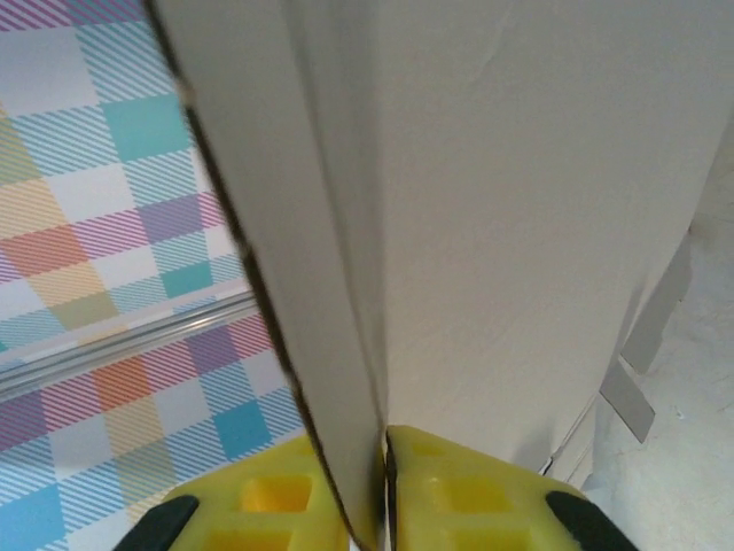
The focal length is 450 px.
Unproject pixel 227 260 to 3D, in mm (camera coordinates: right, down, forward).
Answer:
(-253, -32, 850)

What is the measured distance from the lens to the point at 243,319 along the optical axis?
96.8 centimetres

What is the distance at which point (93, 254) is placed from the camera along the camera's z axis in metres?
0.676

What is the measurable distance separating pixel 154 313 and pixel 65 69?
0.518m

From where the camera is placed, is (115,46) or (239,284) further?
(239,284)

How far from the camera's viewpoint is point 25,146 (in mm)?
500

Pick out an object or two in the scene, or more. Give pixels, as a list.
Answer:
- beige card (516, 171)

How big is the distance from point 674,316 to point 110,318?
853 mm

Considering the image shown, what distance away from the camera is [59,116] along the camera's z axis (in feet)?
1.611

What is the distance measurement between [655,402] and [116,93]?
62.3 centimetres

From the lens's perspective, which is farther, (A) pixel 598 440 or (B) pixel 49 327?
(B) pixel 49 327

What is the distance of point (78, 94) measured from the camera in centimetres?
48.1

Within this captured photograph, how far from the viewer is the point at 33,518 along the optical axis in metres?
0.718

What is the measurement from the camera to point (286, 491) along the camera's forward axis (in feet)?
0.234

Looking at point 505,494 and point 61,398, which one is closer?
point 505,494

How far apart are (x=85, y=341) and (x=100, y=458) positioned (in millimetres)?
215

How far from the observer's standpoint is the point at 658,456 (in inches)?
15.70

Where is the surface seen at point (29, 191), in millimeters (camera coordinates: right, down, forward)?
(-406, -105, 545)
